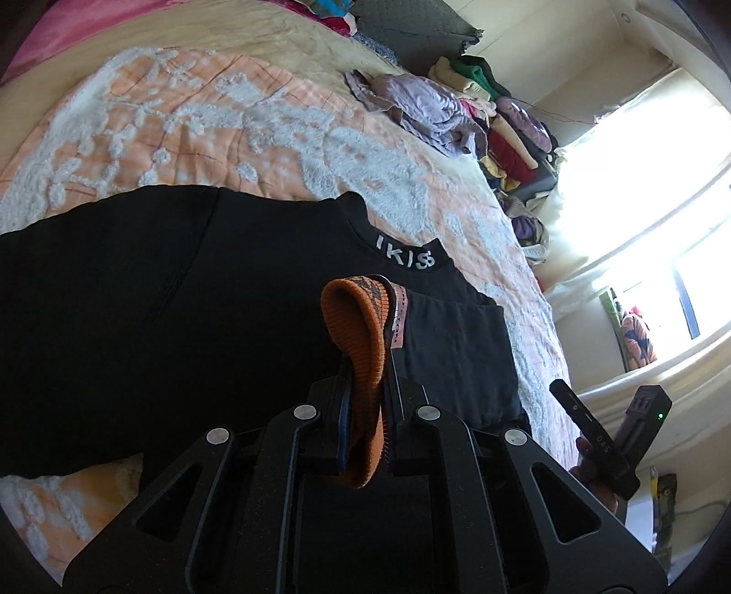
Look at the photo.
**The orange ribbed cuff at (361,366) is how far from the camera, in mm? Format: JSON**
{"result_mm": 97}

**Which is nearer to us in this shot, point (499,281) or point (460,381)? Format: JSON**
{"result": "point (460,381)"}

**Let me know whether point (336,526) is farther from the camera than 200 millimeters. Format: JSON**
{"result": false}

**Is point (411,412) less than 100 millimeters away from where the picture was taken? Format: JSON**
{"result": true}

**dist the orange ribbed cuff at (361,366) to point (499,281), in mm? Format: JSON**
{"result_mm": 446}

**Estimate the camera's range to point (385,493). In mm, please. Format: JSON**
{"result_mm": 149}

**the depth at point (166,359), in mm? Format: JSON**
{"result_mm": 109}

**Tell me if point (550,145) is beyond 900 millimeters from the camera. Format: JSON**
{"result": true}

